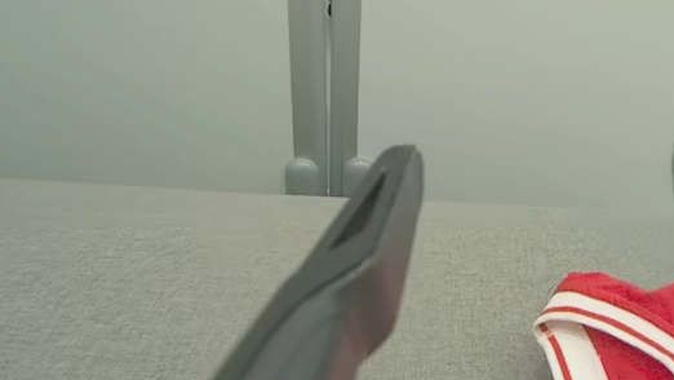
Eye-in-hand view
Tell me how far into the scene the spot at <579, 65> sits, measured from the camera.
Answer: Around 0.691m
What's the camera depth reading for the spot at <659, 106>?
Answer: Around 0.698m
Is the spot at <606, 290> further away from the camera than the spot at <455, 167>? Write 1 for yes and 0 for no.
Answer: 0
